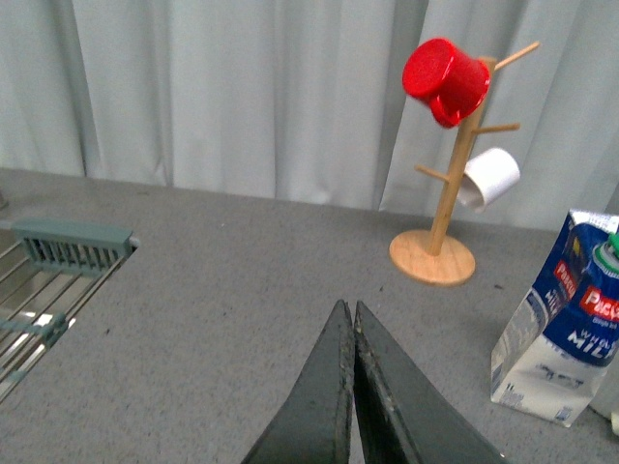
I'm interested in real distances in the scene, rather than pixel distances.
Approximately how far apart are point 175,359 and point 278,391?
0.120m

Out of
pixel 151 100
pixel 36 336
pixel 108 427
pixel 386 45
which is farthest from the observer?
pixel 151 100

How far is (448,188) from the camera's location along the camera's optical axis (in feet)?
1.714

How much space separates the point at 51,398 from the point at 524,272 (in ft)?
2.073

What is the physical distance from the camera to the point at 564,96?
1.900 ft

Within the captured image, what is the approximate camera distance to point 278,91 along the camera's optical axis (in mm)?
638

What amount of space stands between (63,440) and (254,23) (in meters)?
0.571

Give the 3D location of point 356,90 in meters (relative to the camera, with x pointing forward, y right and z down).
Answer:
(0.608, 0.075, -0.233)

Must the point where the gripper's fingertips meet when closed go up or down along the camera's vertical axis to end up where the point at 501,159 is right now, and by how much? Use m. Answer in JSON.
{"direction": "up", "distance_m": 0.123}

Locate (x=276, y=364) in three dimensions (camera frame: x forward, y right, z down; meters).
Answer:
(0.422, -0.036, 0.138)

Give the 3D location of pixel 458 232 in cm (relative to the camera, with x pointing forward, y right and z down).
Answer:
(67.7, 26.3, -1.0)

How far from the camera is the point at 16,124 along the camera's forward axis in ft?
2.362

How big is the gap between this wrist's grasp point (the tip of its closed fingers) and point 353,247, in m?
0.519

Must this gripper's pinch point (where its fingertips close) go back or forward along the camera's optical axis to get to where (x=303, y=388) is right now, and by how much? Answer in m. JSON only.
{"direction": "back", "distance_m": 0.034}

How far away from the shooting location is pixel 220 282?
1.735 ft

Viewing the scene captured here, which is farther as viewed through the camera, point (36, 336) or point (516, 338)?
point (36, 336)

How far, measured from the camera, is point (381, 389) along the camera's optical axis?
6.9 centimetres

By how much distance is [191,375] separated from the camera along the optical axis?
404 mm

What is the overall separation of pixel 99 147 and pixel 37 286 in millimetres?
280

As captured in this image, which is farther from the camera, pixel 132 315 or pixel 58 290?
pixel 58 290

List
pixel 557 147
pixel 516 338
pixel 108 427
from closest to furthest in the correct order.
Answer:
pixel 108 427
pixel 516 338
pixel 557 147

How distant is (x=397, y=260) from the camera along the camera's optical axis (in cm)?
57.8

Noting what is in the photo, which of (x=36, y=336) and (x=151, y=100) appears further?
(x=151, y=100)

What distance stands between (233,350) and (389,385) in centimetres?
39.2

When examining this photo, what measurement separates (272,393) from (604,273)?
0.310 metres

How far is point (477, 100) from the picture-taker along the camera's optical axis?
1.384ft

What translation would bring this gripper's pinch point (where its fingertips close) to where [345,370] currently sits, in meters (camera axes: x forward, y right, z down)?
(-0.030, -0.003, 0.006)
